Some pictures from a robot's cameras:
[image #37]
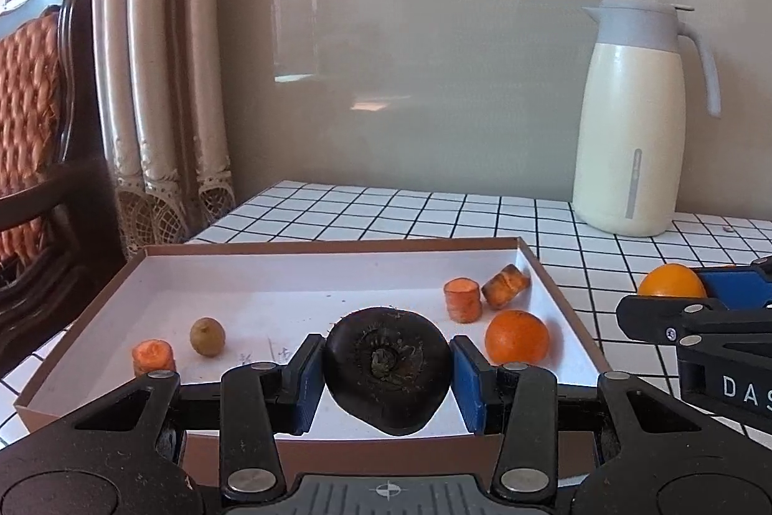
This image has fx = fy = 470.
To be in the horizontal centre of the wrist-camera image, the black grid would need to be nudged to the left.
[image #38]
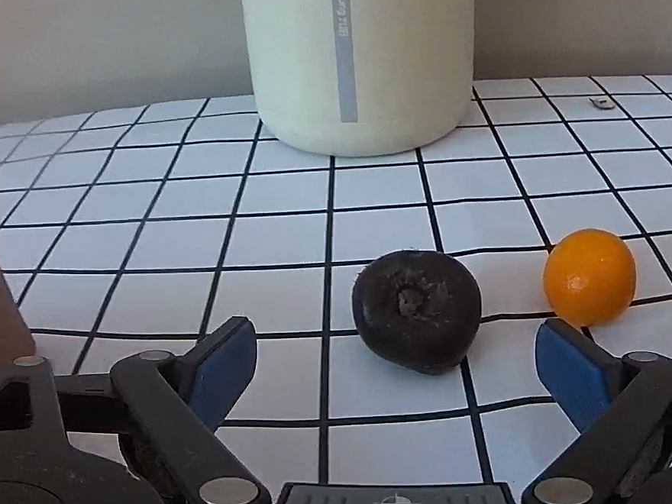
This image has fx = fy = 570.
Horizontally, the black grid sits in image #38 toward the left.
